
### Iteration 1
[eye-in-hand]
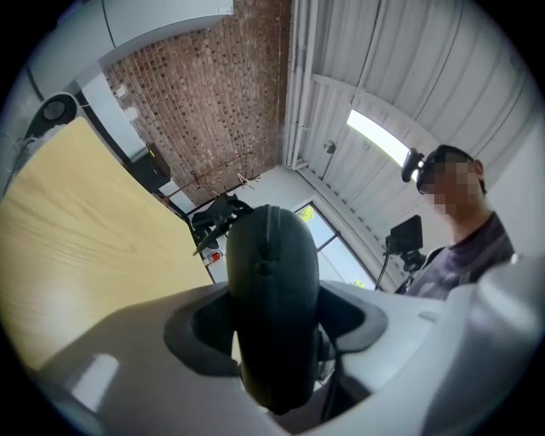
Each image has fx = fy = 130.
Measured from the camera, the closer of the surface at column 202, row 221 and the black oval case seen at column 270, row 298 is the black oval case seen at column 270, row 298.
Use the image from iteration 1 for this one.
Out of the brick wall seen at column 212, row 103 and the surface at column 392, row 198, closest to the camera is the brick wall seen at column 212, row 103.

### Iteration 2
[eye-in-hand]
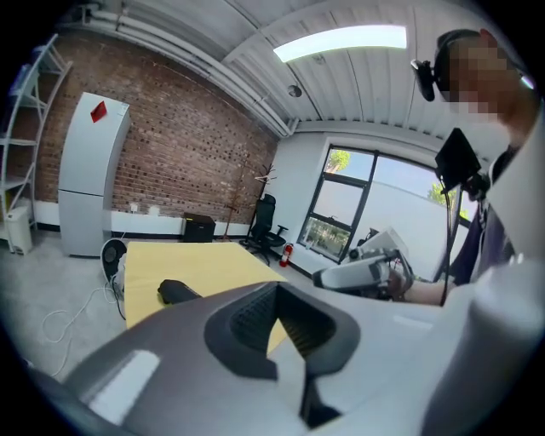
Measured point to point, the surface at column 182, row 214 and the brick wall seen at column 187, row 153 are 91.4 cm apart.

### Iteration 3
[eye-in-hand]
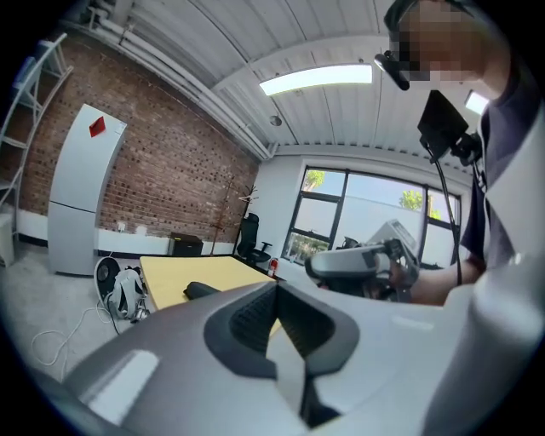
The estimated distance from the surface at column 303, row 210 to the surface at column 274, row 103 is 202.8 cm.
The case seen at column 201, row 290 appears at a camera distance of 33.5 cm.
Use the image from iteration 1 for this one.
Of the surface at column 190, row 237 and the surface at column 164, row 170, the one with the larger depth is the surface at column 164, row 170.
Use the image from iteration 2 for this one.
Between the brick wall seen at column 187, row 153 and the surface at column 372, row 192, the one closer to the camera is the brick wall seen at column 187, row 153.
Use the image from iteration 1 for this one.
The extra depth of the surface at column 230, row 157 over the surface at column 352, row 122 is 86.5 cm.
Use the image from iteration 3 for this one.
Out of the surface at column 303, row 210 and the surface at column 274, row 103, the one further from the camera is the surface at column 303, row 210.
